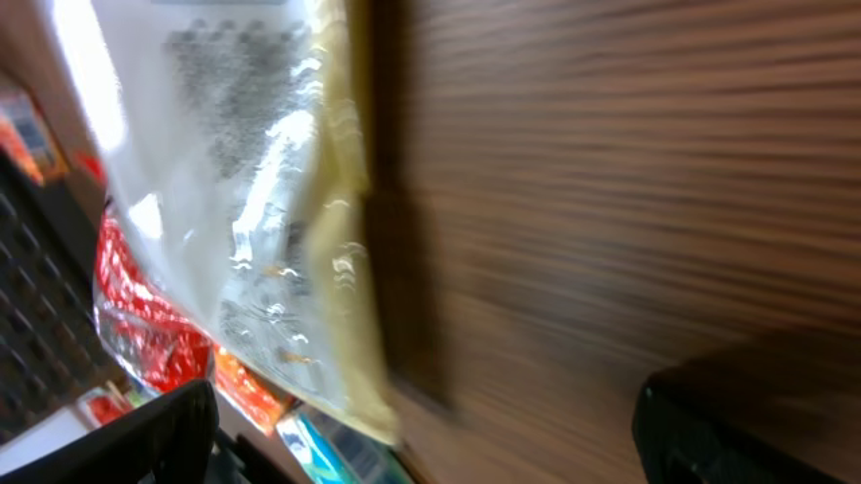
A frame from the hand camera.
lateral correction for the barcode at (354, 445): left
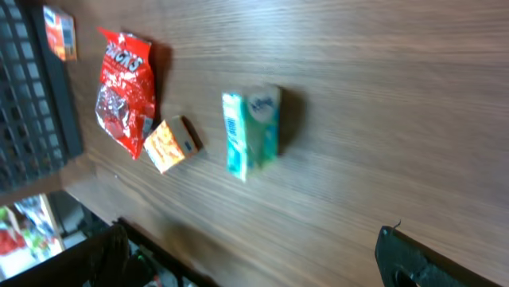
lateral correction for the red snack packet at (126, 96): left
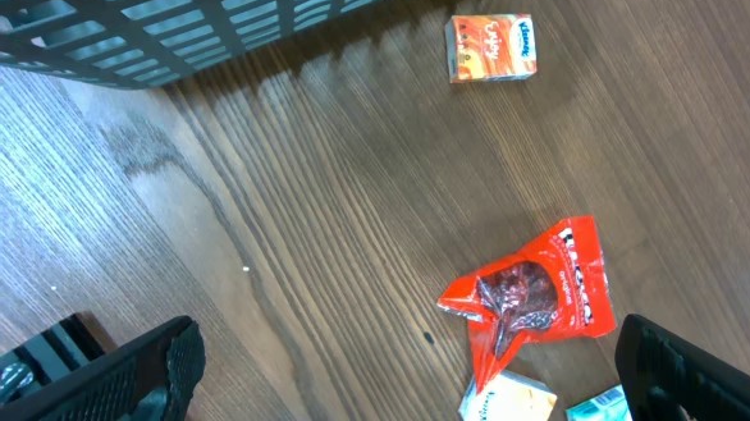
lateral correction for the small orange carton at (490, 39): right
